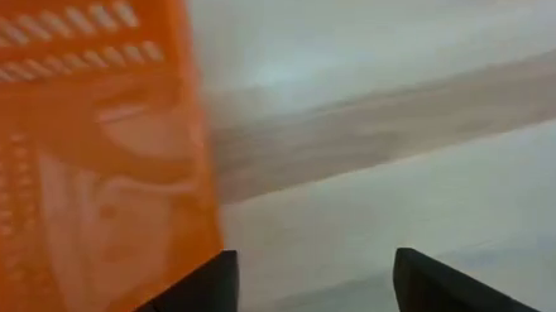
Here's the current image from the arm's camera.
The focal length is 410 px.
Lining my fingers up with the orange basket at <34, 167> takes a sideways move of 11.2 cm left.
The gripper's vertical error to the orange basket at <34, 167>, expressed in its own frame, is 0.9 cm up.
Moving straight along its axis, the tool tip reaches the level of the orange basket at <34, 167> after 6.7 cm.
